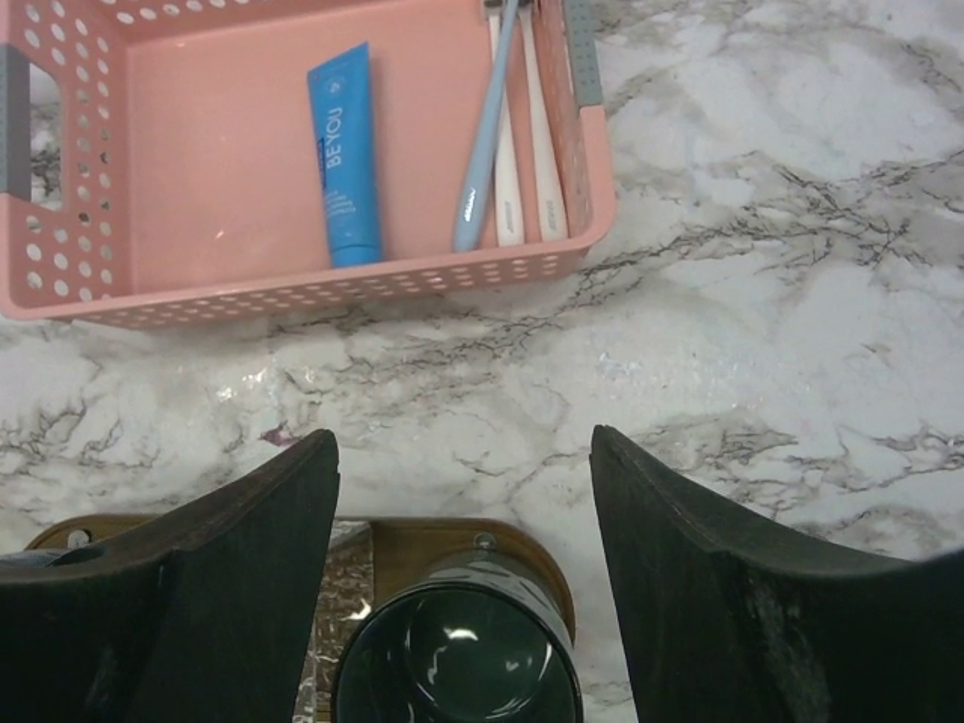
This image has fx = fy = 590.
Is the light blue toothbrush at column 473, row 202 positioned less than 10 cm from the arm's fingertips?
No.
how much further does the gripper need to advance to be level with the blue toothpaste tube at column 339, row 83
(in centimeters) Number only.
26.6
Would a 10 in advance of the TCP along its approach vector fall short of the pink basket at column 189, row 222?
No.
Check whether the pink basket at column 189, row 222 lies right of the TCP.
No.
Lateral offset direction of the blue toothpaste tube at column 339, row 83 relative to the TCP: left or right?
left
